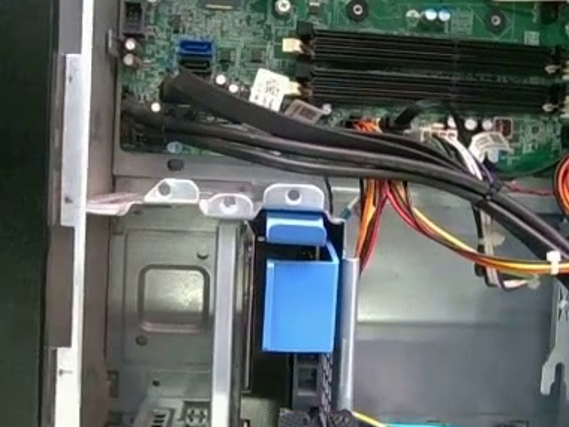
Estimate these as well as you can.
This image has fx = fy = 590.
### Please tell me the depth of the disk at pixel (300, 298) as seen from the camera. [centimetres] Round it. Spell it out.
Seventeen centimetres

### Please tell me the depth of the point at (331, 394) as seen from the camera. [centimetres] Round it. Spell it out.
Eighteen centimetres

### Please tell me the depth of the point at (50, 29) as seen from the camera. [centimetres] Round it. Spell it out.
Fourteen centimetres

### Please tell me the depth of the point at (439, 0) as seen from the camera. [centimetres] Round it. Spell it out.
Thirty-one centimetres

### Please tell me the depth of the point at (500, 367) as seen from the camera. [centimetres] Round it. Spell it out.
Thirty-four centimetres

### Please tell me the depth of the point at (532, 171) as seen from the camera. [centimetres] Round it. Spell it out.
Thirty-one centimetres

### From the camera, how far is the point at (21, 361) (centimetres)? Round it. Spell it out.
Fifteen centimetres

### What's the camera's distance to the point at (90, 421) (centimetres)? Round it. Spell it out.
Twenty-six centimetres

